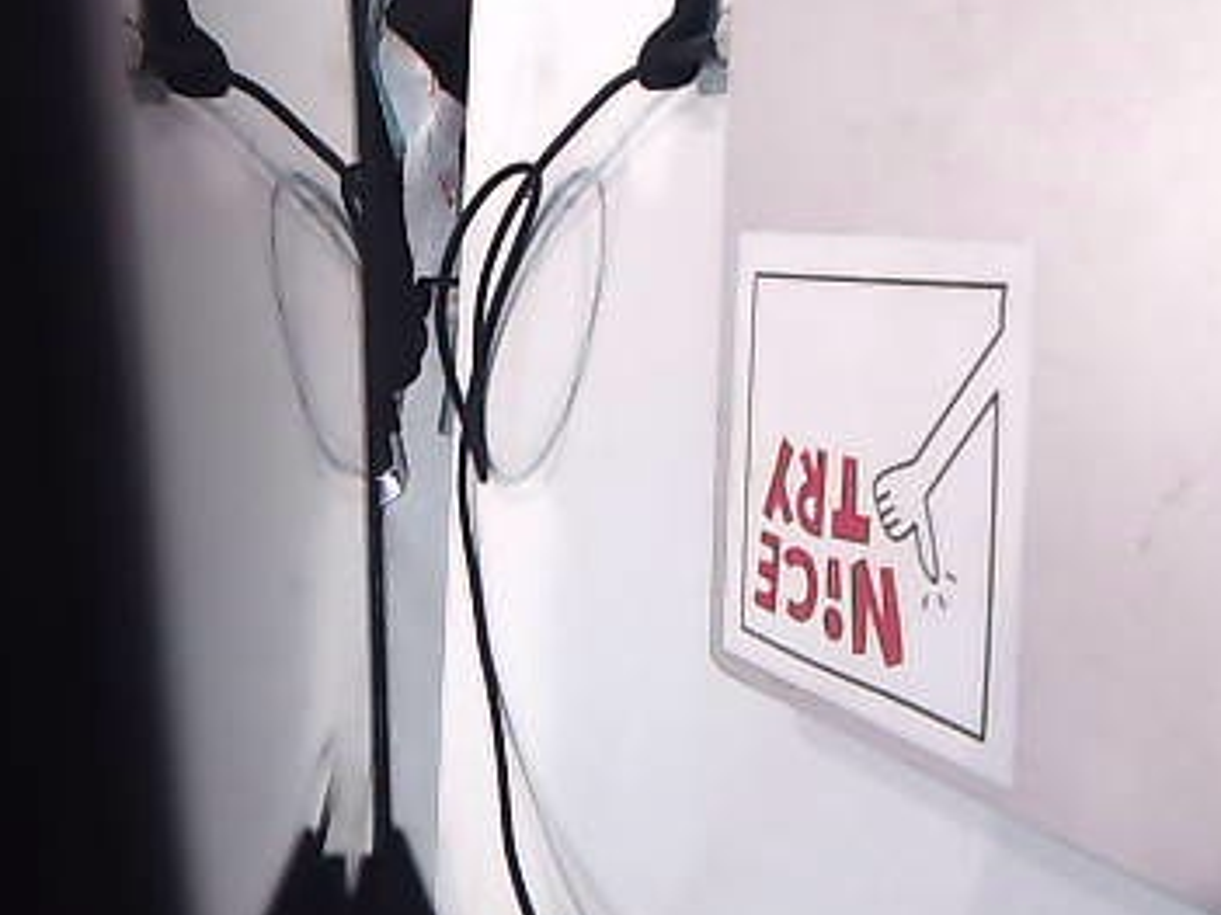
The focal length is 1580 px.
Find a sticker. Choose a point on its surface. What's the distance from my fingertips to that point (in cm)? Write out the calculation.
Where the fingertips would meet: at (300, 903), depth ~ 9.6 cm
Sticker: at (881, 360), depth ~ 29.4 cm
Ahead = object depth - fingertip depth = 29.4 - 9.6 = 19.8 cm
Right of the fingertips ~ 8.9 cm
Down from the fingertips ~ -2.4 cm
Straight-line distance = sqrt(ahead**2 + right**2 + down**2) = sqrt(19.8**2 + 8.9**2 + (-2.4)**2) = 21.8 cm
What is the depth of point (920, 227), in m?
0.285
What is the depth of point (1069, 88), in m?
0.251
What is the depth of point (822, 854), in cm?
34.0
